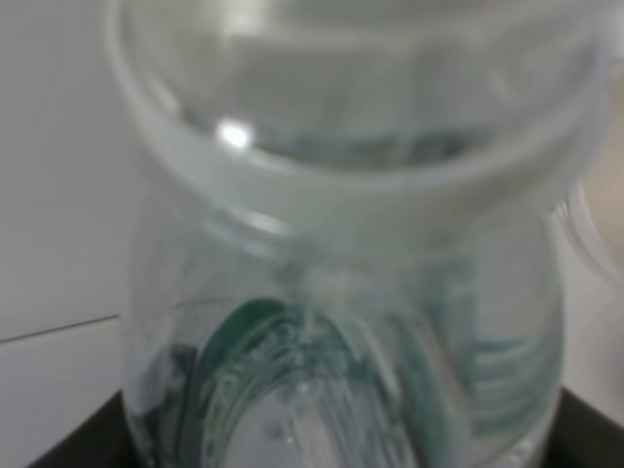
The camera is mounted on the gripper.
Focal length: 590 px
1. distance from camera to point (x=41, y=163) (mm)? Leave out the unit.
251
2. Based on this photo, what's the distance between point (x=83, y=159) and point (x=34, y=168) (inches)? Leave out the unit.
0.8
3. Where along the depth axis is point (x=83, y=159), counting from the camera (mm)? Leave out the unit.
261
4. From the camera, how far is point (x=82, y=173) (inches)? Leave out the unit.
10.3
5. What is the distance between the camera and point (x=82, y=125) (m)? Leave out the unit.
0.255
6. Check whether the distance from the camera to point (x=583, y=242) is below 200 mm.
no
